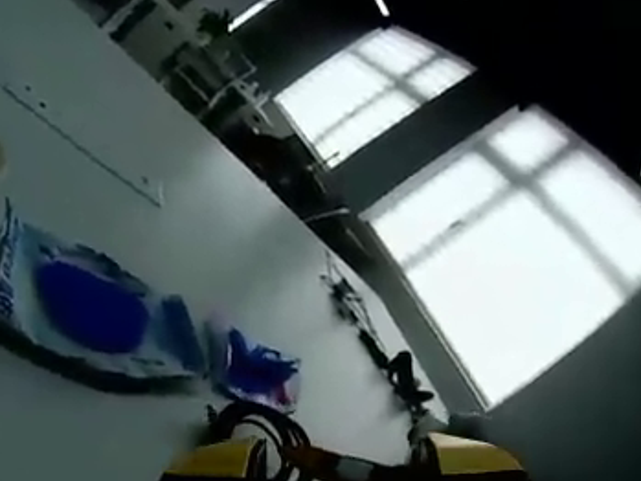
As the crow flies, the pouch near 83,311 to the point at 640,241 is 2.67 m.
The point at 28,390 and the point at 594,322 are 2.40 m apart.
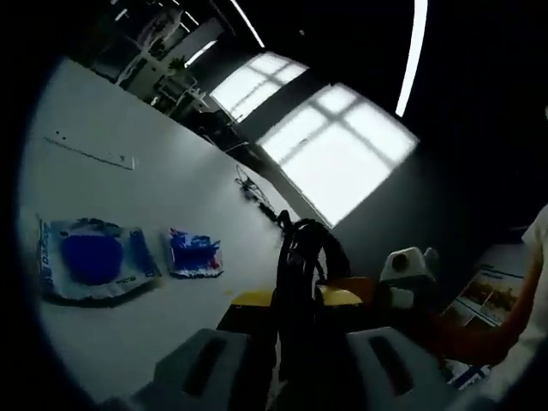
As the crow flies, the point at 374,275 to the point at 240,290 is 1.89 m.
The point at 265,269 and the point at 347,178 are 1.89 m apart.
